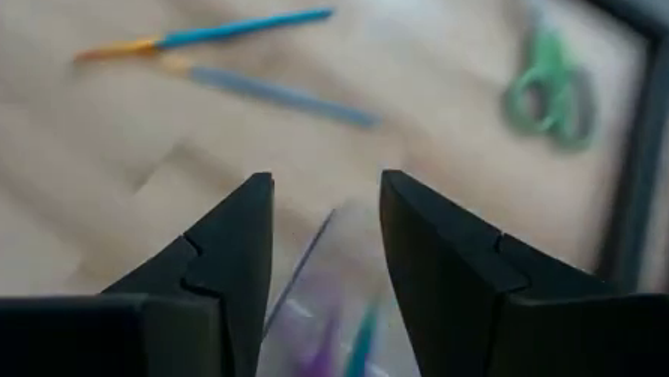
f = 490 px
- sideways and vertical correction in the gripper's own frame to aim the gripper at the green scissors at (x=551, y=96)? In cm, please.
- To line the gripper up with the green scissors at (x=551, y=96) in its own frame, it should move 19.2 centimeters to the right and 6.2 centimeters down.
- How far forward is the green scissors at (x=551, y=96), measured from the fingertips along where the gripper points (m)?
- Roughly 0.265 meters.
